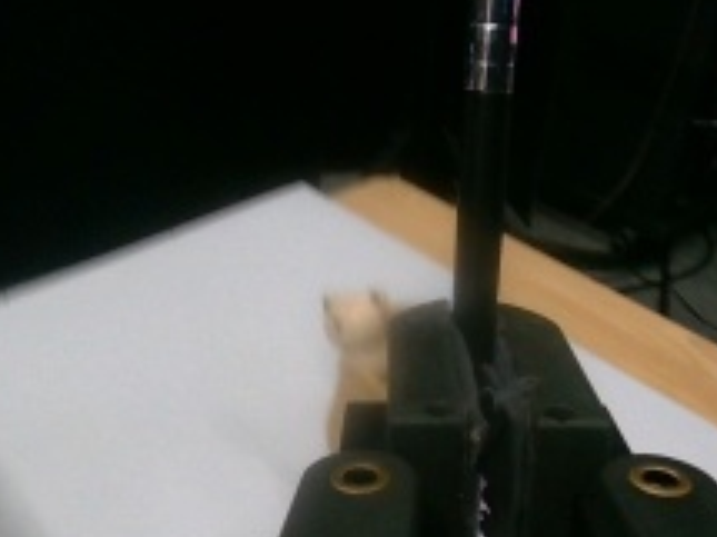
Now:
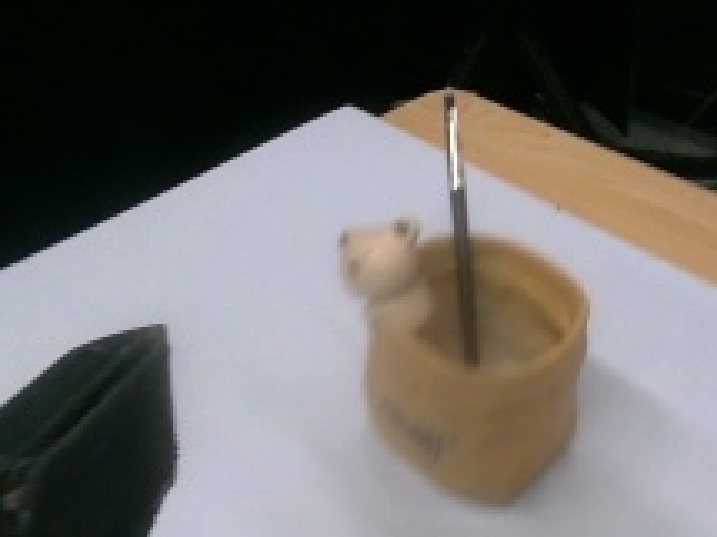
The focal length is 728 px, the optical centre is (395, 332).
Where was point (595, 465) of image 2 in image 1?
hidden
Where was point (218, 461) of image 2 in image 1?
[198, 479]
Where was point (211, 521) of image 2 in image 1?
[195, 527]
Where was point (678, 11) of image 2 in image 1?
[581, 123]
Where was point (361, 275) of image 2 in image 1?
[343, 331]
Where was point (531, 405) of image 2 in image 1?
hidden
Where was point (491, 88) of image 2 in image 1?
[414, 173]
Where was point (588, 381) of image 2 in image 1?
hidden
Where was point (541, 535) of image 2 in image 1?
out of view
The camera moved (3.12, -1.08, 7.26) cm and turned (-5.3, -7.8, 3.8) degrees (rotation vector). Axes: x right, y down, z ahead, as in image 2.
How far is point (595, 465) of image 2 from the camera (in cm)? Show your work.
Match in image 1: hidden, so can't triangulate
Depth by eye ≈ 28.9 cm
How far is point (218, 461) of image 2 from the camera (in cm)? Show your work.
Match in image 1: (198, 479)
Lens distortion: small
Corrected for the turn = (198, 479) rotated by (5.3, 7.8, -3.8) degrees = (311, 416)
Shift in x = 311 - 218 = 93 px
Pixels from centre = 311 - 395 = -84 px
Depth = (focal length * move right - pixels from centre * move ahead) / shift = (728 * 3.12 - (-84) * 7.26) / 93 = (2271.36 - (-609.84)) / 93 = 2881.2 / 93 = 31.0 cm
